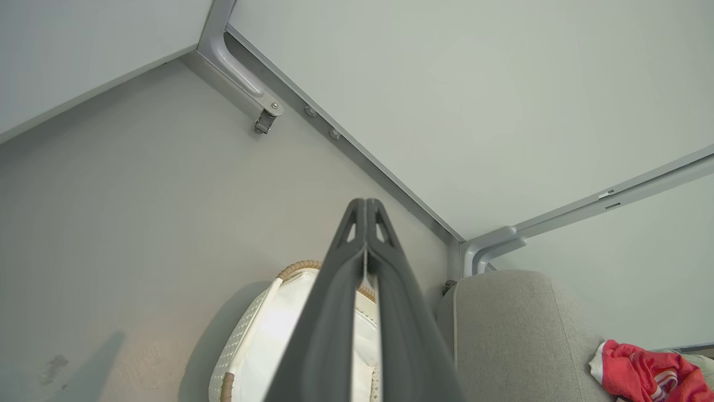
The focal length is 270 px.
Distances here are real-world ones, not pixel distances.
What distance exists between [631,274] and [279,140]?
116.5 centimetres

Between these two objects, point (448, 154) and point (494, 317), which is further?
point (448, 154)

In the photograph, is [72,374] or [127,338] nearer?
[72,374]

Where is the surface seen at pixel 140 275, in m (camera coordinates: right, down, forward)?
(-0.323, 0.125, 0.388)

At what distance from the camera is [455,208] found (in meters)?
0.833

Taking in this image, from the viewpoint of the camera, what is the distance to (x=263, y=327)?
0.404 m

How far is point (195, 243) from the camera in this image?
455mm

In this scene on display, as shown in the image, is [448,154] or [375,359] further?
[448,154]

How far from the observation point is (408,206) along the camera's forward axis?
926 mm

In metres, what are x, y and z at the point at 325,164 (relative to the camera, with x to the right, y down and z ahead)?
(-0.092, -0.072, 0.748)

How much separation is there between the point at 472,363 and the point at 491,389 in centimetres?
5.9

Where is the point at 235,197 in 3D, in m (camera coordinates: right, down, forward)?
(-0.246, 0.013, 0.537)

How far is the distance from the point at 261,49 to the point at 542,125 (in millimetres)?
678

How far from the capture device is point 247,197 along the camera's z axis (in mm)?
555

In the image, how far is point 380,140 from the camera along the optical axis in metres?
0.738

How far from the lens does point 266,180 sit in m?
0.603

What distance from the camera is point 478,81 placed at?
0.582m

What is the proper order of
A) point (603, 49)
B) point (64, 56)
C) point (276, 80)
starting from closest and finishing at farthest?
point (64, 56) < point (603, 49) < point (276, 80)

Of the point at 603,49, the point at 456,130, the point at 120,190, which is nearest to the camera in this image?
the point at 120,190

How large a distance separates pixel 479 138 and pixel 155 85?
2.367 ft

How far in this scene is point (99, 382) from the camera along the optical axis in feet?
1.023

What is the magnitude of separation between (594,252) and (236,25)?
1185mm

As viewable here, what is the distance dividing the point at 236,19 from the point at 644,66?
0.846m
